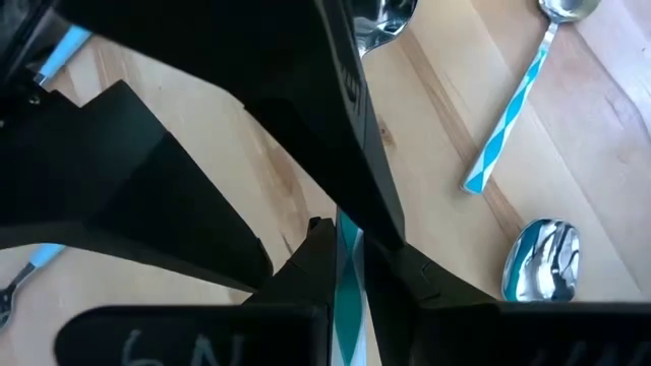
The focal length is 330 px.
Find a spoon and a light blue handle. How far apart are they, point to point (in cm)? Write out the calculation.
Spoon: at (541, 267), depth ≈ 17.7 cm
Light blue handle: at (46, 257), depth ≈ 19.7 cm
Gap in the image plane ≈ 28.4 cm
Depth gap = 19.7 − 17.7 = 2.0 cm
Distance = √(gap in the image plane² + depth gap²) = √(28.4² + 2.0²) = 28.5 cm
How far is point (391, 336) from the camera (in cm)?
7.9
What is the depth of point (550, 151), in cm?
20.2
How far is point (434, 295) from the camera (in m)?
0.062
